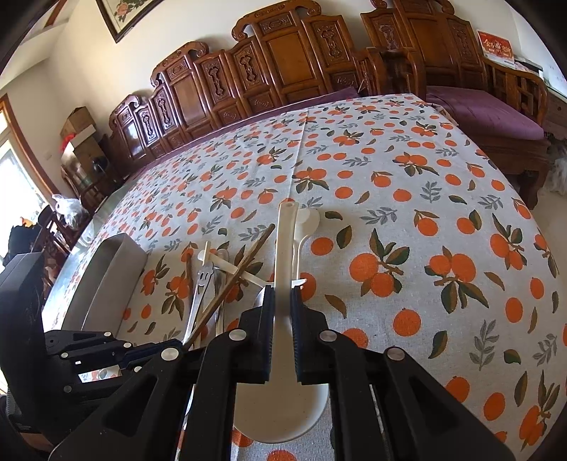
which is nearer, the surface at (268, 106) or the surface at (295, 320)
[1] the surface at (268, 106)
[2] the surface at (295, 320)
2
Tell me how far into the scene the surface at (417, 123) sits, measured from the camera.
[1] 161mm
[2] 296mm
2
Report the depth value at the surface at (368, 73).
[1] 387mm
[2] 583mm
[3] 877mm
2
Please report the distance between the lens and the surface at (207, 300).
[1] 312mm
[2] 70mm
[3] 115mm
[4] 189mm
4
